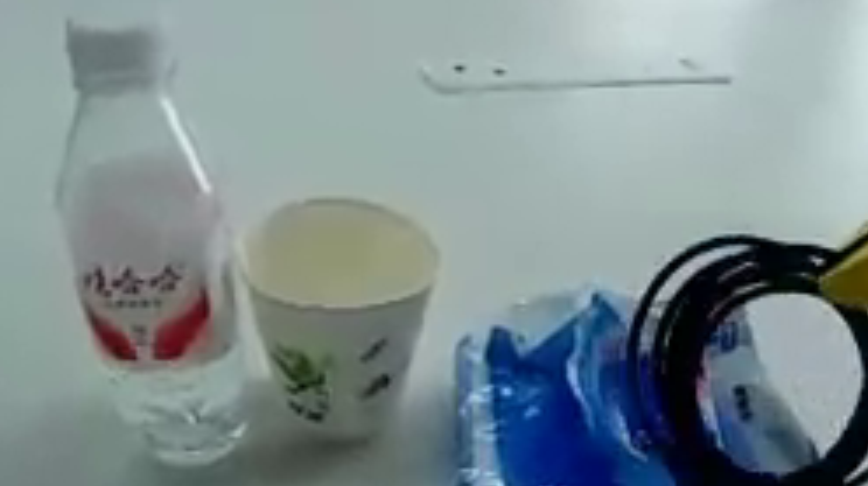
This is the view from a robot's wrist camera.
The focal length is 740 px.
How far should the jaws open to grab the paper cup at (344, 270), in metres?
0.058

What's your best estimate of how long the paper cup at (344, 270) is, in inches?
3.7

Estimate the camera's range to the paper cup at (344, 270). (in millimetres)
285

